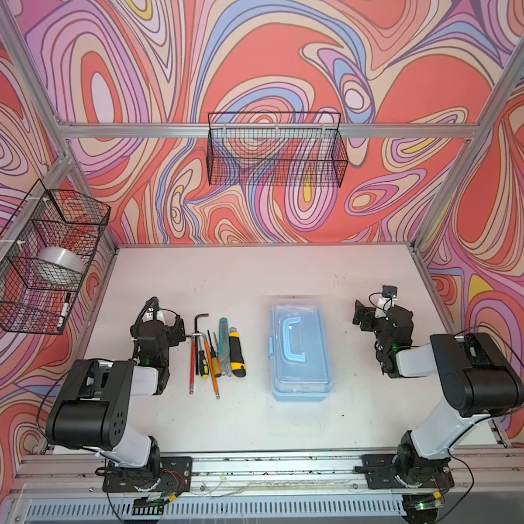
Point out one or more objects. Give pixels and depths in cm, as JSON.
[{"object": "blue plastic tool box", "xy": [299, 356], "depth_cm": 81.1}, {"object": "red handled hex key", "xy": [192, 351], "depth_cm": 94.0}, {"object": "orange handled hex key", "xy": [205, 340], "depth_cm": 97.1}, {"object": "clear tool box lid", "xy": [299, 352], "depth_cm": 81.5}, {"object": "teal utility knife", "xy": [224, 330], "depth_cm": 98.4}, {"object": "black hex key", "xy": [196, 317], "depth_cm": 102.9}]
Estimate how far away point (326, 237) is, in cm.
127.4
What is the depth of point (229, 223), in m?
1.211
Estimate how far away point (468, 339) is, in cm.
56.8
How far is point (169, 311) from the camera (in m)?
0.812
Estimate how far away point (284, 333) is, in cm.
85.5
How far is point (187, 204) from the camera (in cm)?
114.2
